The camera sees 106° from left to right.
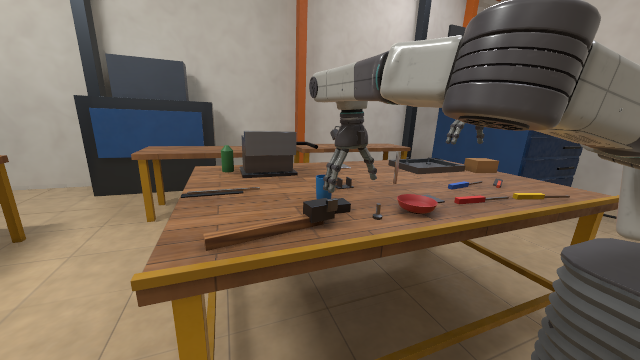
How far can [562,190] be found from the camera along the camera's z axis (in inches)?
53.63

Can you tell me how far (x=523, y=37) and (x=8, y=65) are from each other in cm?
541.2

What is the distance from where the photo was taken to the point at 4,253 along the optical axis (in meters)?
2.020

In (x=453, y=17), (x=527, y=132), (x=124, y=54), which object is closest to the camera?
(x=527, y=132)

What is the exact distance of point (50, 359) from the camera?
1188 mm

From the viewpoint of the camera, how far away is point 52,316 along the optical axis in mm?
1432

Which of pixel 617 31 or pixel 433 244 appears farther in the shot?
pixel 617 31

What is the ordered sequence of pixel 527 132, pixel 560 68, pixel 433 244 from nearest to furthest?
pixel 560 68 → pixel 433 244 → pixel 527 132

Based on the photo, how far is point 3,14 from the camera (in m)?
3.082

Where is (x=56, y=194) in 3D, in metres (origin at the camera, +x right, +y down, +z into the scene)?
(-3.717, 0.205, 3.426)

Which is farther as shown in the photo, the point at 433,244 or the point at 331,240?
the point at 433,244

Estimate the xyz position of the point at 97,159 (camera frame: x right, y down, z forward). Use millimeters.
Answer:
(-3033, -279, 3311)

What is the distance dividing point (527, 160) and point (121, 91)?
18.342ft

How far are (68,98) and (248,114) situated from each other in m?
2.497

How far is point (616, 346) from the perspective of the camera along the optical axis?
0.485 meters

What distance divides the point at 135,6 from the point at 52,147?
2.391 meters

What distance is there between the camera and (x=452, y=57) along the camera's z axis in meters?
0.251

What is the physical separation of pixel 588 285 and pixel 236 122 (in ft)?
14.986

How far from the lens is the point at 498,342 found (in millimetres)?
1376

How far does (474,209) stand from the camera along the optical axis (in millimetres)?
1008

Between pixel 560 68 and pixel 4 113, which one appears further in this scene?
pixel 4 113

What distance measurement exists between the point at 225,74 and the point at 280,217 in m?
4.080

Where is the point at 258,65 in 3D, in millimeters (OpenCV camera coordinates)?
(-1085, -2020, 4286)
